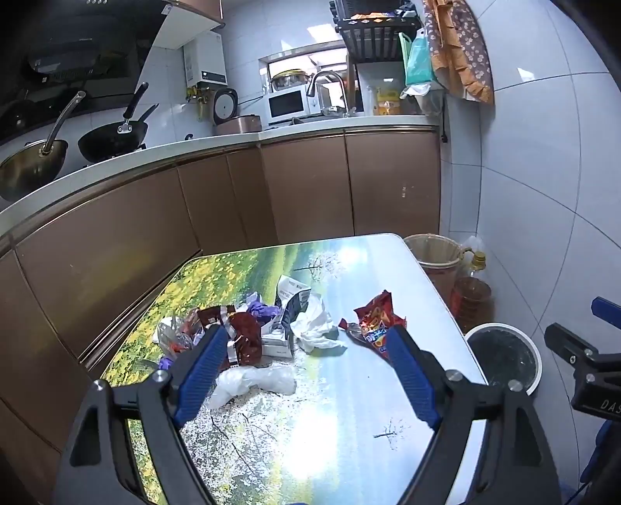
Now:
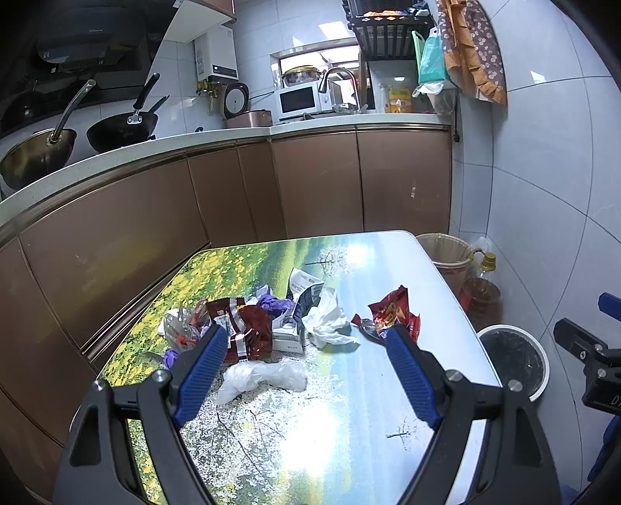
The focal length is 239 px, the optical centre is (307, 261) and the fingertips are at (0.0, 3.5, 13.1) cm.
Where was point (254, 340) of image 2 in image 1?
[244, 346]
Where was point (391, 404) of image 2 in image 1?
[377, 405]
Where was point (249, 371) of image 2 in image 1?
[239, 376]
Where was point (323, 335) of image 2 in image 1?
[310, 340]
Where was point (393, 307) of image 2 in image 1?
[378, 311]
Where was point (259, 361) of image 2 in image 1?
[250, 367]
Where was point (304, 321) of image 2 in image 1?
[292, 327]
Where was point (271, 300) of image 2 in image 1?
[260, 307]
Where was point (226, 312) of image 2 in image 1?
[217, 320]
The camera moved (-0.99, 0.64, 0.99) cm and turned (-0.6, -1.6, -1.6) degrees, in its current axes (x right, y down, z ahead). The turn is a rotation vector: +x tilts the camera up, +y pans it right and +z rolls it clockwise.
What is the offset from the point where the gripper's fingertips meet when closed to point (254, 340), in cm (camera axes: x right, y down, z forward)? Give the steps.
Same point in image 1: (244, 346)
Lens distortion: small
With the camera's turn undone = (244, 346) rotated by (0.6, 1.6, 1.6) degrees = (249, 341)
Shift in x = 249 - 254 = -5 px, too small to triangulate
Depth by eye ~ 26.6 cm
Right of the camera ~ -6.3 cm
Down from the camera ~ 9.2 cm
Offset = (right, down, depth) - fingertips = (-6.3, 9.2, 26.6) - (0.0, 3.5, 13.1) = (-6.3, 5.7, 13.5) cm
Is that point where the fingertips would close? no
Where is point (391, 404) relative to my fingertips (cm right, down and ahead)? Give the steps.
Same point in image 1: (377, 405)
Lens distortion: too large to triangulate
Depth by eye ~ 20.5 cm
Right of the camera ~ 8.8 cm
Down from the camera ~ 14.9 cm
Offset = (right, down, depth) - fingertips = (8.8, 14.9, 20.5) - (0.0, 3.5, 13.1) = (8.8, 11.4, 7.4) cm
Is that point where the fingertips would close? no
